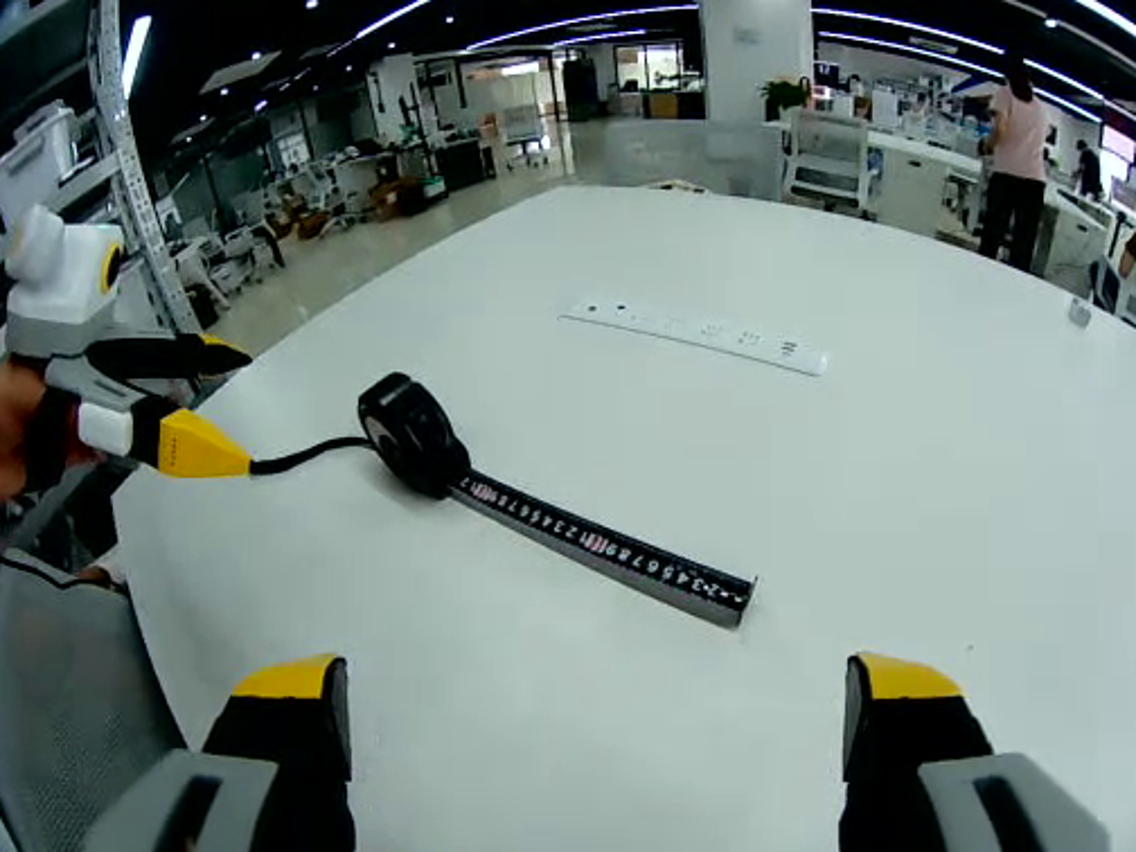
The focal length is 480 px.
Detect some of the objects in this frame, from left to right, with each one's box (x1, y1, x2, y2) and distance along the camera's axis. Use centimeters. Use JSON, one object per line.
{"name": "white office chair", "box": [205, 228, 273, 295], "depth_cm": 331.3}
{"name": "black tape measure", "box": [358, 372, 755, 627], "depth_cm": 32.1}
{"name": "white office chair", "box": [498, 104, 548, 169], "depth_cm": 479.0}
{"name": "white power strip", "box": [561, 298, 827, 376], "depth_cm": 48.5}
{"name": "gray mesh chair", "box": [604, 119, 782, 201], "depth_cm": 97.3}
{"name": "green potted plant", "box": [760, 79, 811, 122], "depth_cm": 282.6}
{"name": "white office chair", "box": [784, 110, 870, 210], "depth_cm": 228.7}
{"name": "white office chair", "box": [872, 90, 899, 128], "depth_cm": 380.4}

